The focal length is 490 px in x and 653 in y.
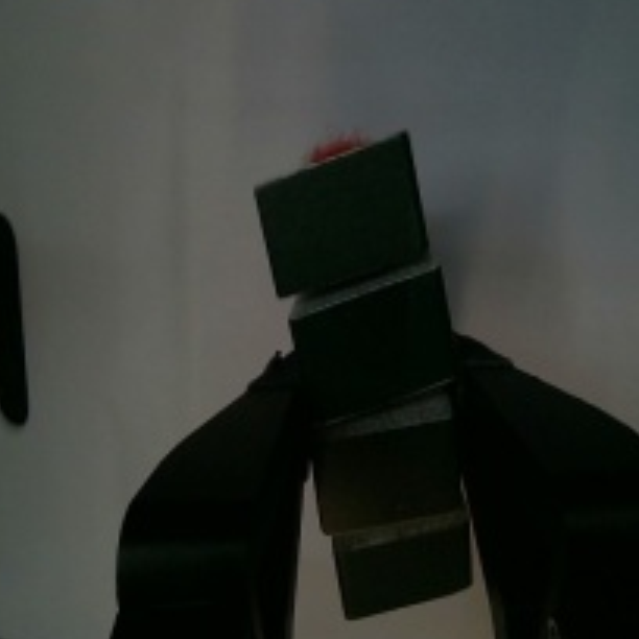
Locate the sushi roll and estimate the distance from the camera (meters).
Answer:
(352, 233), 0.099 meters

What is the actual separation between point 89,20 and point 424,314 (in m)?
0.178

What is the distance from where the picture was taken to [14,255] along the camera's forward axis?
228 mm

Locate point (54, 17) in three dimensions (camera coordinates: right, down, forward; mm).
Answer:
(-108, -93, 205)

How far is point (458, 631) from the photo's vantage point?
0.611ft

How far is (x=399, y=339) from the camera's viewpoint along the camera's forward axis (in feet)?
0.321

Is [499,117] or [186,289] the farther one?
[186,289]

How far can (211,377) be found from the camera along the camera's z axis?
205 mm

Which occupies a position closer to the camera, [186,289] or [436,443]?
[436,443]

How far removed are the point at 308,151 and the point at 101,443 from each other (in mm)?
137

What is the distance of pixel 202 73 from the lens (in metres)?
0.188

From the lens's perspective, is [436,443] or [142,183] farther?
[142,183]

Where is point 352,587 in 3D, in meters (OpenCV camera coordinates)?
(0.007, 0.044, 0.108)

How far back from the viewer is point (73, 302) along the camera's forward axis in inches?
8.72

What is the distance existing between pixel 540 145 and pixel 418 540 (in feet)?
0.347

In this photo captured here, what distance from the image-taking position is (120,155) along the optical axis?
0.204 m

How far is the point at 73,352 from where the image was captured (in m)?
0.225

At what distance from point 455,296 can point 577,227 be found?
4.3 cm

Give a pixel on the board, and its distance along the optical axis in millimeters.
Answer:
(136, 92), 198 millimeters
